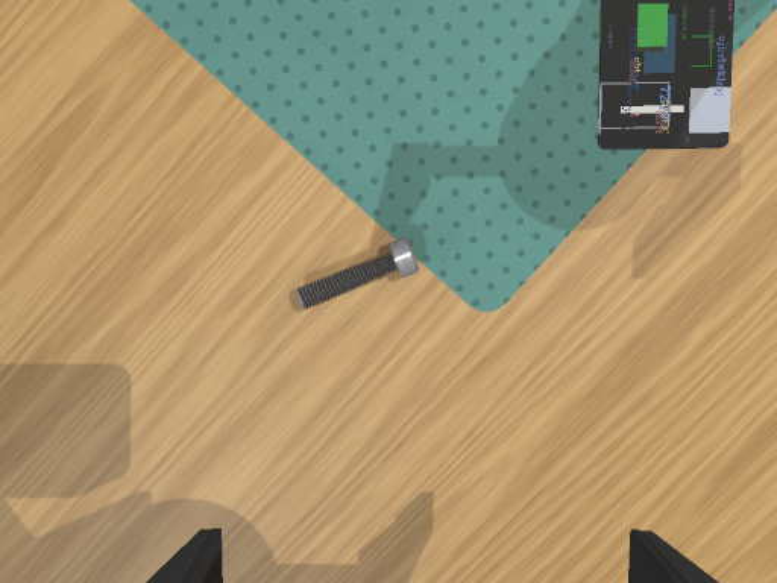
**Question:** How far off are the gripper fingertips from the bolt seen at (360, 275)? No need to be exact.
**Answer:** About 12 centimeters.

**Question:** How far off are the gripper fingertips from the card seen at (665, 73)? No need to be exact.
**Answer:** About 21 centimeters.

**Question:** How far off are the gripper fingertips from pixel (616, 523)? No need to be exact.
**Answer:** About 16 centimeters.

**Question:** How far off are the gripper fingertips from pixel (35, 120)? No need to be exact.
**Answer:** About 23 centimeters.

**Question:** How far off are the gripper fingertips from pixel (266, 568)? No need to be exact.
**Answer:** About 15 centimeters.

